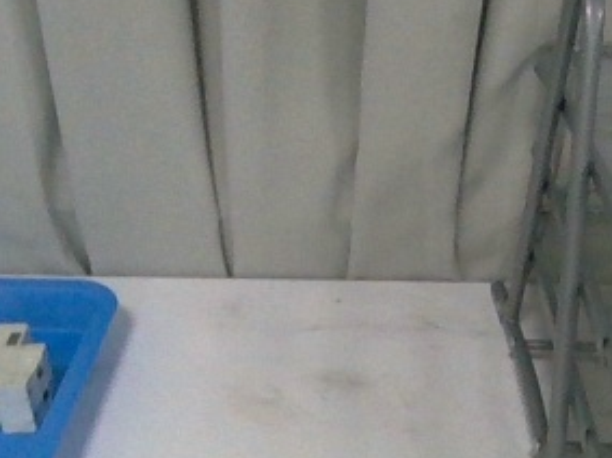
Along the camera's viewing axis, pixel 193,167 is 60.5 cm out.
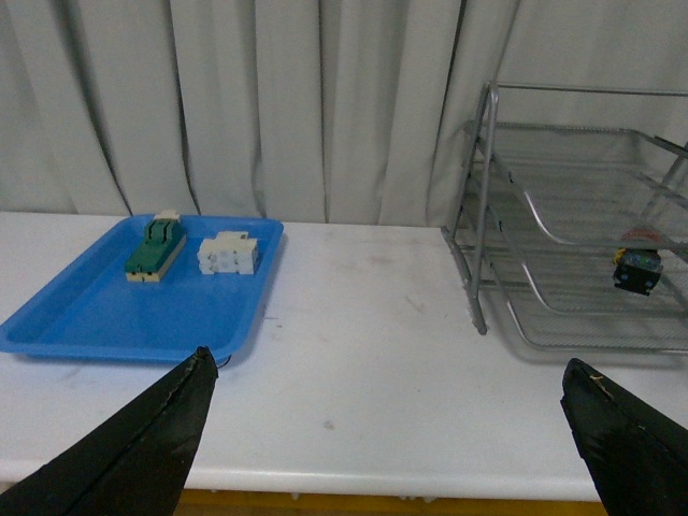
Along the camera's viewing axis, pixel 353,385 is 43.9 cm out.
